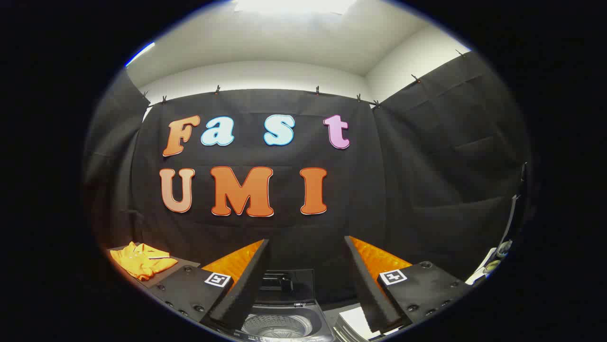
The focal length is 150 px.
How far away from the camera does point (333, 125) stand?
1044 mm

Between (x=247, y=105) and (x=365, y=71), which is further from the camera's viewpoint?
(x=365, y=71)

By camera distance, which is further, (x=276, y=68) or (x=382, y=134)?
(x=276, y=68)

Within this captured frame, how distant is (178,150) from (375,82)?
246.5 centimetres

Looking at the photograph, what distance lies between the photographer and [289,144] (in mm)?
937

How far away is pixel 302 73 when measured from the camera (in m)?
1.56

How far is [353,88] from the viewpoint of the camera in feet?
5.70

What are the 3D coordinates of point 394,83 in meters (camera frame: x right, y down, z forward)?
(1.096, -1.299, 1.361)

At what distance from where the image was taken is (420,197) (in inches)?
29.81

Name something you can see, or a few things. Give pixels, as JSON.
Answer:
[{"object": "washing machine", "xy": [279, 318]}, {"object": "orange garment", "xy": [141, 259]}]

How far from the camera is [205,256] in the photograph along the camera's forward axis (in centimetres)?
65.2

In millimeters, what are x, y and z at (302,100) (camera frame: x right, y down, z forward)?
(-42, -630, 1041)

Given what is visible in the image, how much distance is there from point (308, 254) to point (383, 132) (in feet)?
3.84

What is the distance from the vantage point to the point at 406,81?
46.45 inches

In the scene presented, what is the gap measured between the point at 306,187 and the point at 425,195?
0.76 meters

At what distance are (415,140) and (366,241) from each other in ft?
2.90

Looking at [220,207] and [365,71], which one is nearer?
[220,207]

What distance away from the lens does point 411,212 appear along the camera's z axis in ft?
2.60
